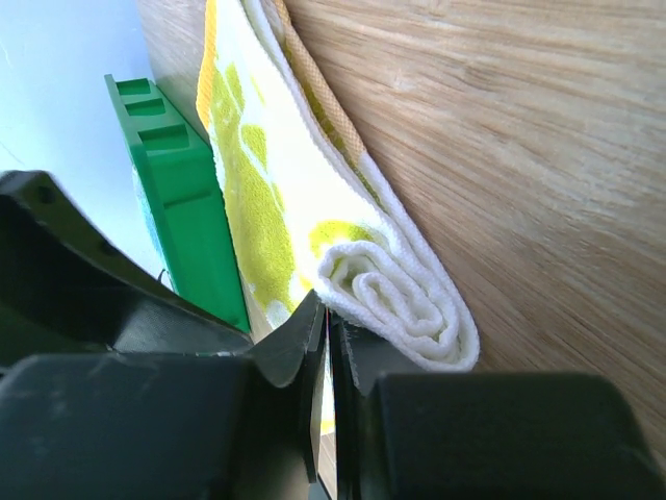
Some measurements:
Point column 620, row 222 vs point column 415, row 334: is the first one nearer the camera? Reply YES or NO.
YES
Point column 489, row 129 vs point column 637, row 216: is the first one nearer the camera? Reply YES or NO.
NO
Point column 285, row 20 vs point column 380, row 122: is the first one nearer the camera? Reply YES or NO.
NO
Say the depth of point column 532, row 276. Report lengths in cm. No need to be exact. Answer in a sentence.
It's about 8 cm away.
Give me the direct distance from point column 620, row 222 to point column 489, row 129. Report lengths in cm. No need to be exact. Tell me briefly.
Somewhere around 3 cm.
